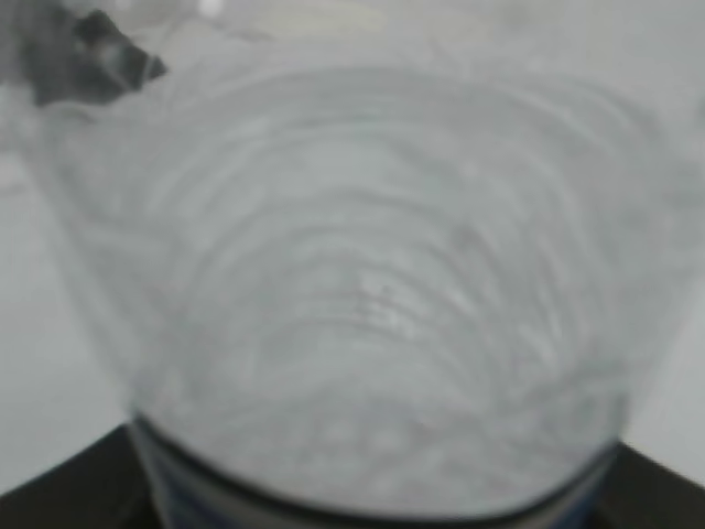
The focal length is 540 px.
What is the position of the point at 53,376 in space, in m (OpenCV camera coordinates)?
(-0.156, 0.068, 0.282)

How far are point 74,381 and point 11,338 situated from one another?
5.9 centimetres

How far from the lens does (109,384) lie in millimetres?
276

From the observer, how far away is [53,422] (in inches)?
10.18

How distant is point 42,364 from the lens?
289 millimetres

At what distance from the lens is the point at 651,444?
0.240m

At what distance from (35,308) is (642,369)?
1.113 ft

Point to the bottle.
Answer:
(365, 298)

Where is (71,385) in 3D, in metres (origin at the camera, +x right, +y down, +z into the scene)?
(-0.144, 0.071, 0.277)

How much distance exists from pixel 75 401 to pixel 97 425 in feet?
0.072

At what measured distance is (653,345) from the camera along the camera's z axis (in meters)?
0.287

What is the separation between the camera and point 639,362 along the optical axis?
10.98 inches

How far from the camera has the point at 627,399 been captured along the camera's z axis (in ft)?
0.855

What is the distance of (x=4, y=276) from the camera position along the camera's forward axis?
348 mm
